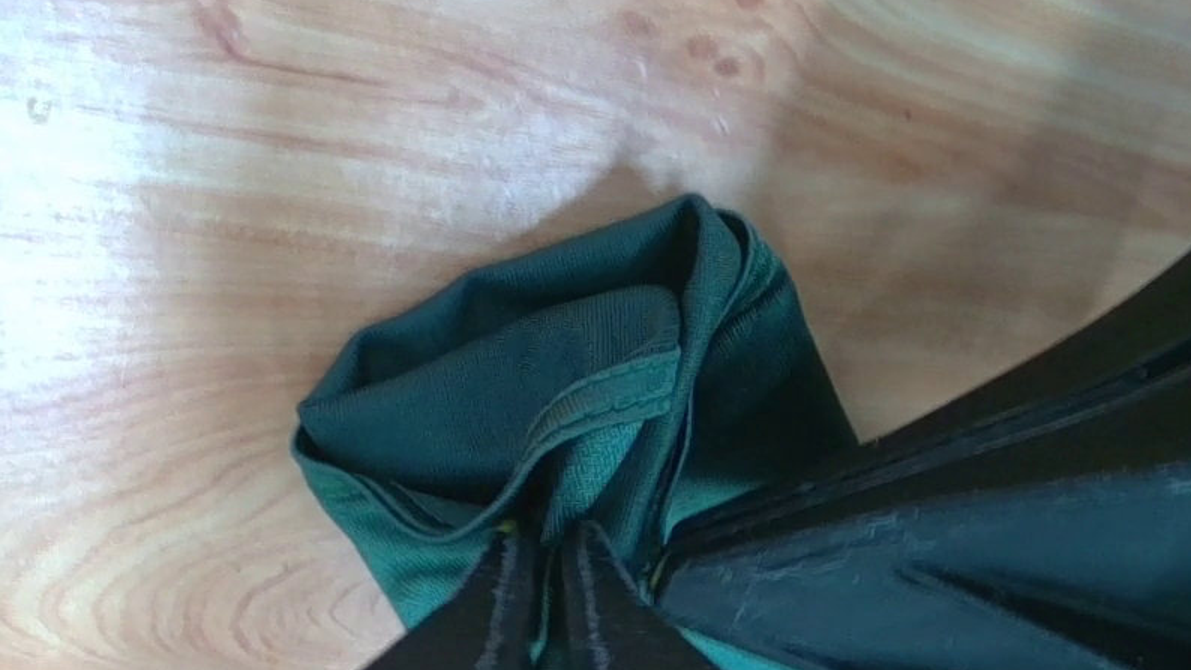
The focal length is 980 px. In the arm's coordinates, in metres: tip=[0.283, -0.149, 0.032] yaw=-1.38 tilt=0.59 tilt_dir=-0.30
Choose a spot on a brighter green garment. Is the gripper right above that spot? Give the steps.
Brighter green garment: pixel (596, 387)
Spot straight below the gripper: (508, 481)
Offset right in the image ≈ 0.005 m
Offset up in the image ≈ 0.027 m
Image right, in the arm's axes = (cos(yaw), sin(yaw)) = (cos(-1.38), sin(-1.38)) = (0.190, -0.982)
Image up, in the arm's axes = (-sin(yaw), cos(yaw)) = (0.982, 0.190)
Move = offset right × image right + offset up × image up = 0.005 × (0.190, -0.982) + 0.027 × (0.982, 0.190) = (0.027, 0.000) m
Goal = tip + move = (0.283, -0.149) + (0.027, 0.000) = (0.310, -0.149) m
Distance to move = √(0.027² + 0.000²) = 0.027 m
Lined up (within 0.02 m)? 0.027 ≥ 0.02, so no
